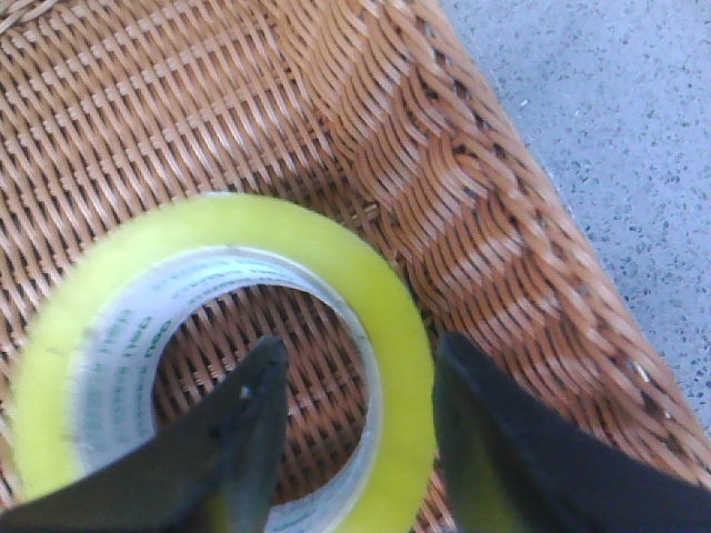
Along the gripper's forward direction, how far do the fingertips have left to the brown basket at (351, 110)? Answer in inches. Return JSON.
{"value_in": 4.2}

